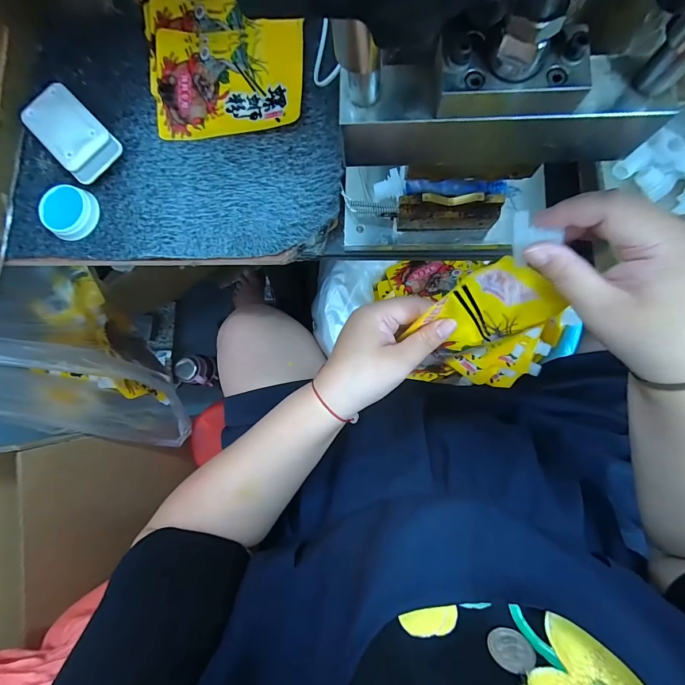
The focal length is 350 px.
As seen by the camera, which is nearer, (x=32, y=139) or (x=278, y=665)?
(x=278, y=665)

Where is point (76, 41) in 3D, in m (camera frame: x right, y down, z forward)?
(-0.335, -0.380, 0.437)

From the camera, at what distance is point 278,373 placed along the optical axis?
19.53 inches

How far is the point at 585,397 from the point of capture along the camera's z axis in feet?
1.509

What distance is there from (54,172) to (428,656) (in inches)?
23.34

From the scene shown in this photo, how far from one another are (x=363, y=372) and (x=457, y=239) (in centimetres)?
19.9

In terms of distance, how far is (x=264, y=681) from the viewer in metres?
0.179

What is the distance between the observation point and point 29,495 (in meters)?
0.509

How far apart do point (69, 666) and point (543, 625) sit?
305 millimetres

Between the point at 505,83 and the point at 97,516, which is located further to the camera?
the point at 97,516

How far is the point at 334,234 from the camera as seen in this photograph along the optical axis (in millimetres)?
407

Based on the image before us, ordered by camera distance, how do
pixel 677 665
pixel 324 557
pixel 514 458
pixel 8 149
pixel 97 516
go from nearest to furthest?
pixel 677 665, pixel 324 557, pixel 514 458, pixel 8 149, pixel 97 516

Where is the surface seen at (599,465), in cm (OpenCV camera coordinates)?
(29.0, 13.9, 39.1)

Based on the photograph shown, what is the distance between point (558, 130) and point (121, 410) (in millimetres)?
816

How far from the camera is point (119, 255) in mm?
402

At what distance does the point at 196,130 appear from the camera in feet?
1.351

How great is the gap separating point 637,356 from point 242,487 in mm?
319

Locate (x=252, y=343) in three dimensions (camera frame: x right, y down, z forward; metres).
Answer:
(-0.130, 0.002, 0.499)

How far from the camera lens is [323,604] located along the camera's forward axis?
219 mm

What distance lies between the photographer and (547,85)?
193mm

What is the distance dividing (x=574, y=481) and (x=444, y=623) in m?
0.214

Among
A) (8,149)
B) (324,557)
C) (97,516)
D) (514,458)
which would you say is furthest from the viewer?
(97,516)
